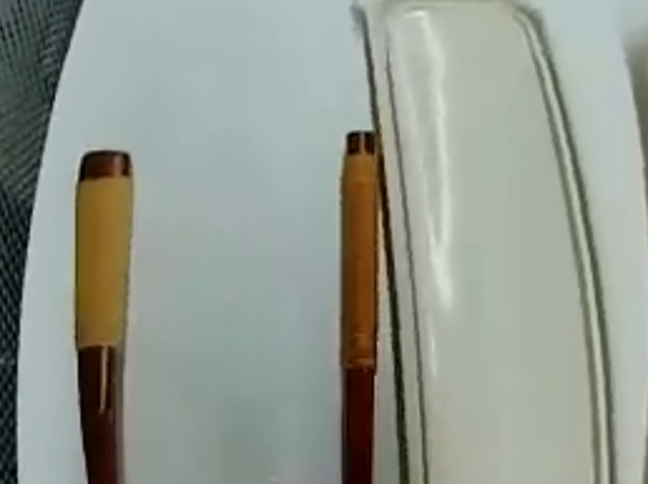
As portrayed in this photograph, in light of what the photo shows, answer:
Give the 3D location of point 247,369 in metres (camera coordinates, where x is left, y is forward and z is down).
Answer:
(0.019, 0.127, 0.031)

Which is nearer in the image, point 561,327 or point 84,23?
point 561,327

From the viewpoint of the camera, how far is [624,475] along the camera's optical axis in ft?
0.377

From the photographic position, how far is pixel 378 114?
146 millimetres

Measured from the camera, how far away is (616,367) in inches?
4.86

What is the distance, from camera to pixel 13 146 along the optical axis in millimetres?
167

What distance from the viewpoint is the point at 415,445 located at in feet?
0.394

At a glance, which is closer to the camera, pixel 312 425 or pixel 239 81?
pixel 312 425

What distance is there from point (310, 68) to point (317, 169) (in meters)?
0.033

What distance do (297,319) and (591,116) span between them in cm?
10.7

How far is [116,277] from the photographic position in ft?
0.429

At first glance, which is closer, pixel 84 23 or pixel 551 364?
pixel 551 364

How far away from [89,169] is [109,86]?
0.032m

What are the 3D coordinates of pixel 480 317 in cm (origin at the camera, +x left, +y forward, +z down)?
(-3.9, 12.9, 1.8)

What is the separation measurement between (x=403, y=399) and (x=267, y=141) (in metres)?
0.078

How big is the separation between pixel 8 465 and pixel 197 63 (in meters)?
0.146

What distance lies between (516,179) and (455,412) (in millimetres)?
65

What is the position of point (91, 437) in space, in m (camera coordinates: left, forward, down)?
(0.060, 0.119, 0.048)

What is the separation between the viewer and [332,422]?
0.403 ft

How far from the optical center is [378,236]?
0.440 ft

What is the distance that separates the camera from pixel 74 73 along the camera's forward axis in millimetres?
155
